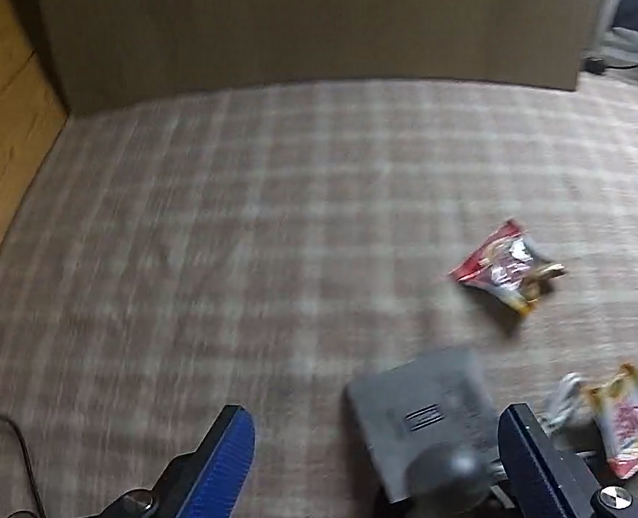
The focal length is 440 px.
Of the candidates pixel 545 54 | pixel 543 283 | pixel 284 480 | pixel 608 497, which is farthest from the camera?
pixel 545 54

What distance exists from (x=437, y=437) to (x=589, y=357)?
10.3 centimetres

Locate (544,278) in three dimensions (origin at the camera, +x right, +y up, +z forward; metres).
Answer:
(0.138, -0.011, 0.245)

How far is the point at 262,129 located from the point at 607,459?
1.116 ft

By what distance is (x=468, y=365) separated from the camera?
0.721 feet

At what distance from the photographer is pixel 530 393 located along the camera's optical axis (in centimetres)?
20.6

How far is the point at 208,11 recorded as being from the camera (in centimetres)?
31.9

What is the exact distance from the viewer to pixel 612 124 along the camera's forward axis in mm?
326

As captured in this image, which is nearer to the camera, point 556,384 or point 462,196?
point 556,384

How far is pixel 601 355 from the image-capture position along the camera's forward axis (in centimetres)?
21.1

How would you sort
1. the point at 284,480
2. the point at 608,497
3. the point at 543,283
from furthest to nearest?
the point at 543,283, the point at 284,480, the point at 608,497

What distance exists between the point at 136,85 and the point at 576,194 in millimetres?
400

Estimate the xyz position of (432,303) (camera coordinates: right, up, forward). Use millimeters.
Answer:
(65, -25, 245)

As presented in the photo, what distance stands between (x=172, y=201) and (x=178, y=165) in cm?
3.9

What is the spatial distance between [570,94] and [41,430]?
1.685ft

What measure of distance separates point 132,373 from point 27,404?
0.294 ft

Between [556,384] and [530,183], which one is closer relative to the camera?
[556,384]

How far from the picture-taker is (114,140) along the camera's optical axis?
37.8cm

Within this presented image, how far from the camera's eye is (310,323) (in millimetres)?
247

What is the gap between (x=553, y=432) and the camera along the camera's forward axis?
0.629 ft

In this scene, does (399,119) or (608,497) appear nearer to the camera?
(608,497)

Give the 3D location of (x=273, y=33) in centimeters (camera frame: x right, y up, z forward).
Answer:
(-4.3, 19.0, 33.6)

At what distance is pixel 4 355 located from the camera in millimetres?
258
